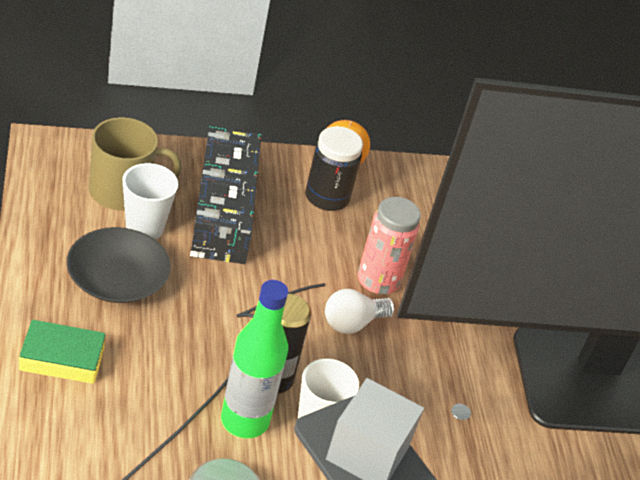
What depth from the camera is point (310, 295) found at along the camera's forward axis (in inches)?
66.87

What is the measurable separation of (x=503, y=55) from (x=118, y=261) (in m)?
2.203

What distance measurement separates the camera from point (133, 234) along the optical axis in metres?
1.683

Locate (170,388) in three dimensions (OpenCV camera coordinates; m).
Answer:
(-0.183, 0.182, 1.545)

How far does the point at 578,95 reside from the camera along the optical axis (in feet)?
4.354

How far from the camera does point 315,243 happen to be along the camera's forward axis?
1772mm

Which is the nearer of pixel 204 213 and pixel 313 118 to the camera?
pixel 204 213

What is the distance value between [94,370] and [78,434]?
8.1 centimetres

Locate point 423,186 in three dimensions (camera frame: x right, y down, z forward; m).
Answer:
(0.156, -0.081, 1.901)

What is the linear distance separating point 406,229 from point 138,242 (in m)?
0.358

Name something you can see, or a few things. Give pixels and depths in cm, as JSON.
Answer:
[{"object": "sponge", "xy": [62, 351], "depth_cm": 151.7}, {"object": "box", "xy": [227, 196], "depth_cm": 171.1}]

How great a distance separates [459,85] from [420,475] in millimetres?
2467

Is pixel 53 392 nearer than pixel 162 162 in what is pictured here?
Yes

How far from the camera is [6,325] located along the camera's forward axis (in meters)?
1.568

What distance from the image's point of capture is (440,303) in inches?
60.84

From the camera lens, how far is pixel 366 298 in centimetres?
164.4

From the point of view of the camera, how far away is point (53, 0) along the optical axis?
135.62 inches

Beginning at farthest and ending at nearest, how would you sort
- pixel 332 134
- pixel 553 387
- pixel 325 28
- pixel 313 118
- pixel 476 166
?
pixel 325 28 → pixel 313 118 → pixel 332 134 → pixel 553 387 → pixel 476 166
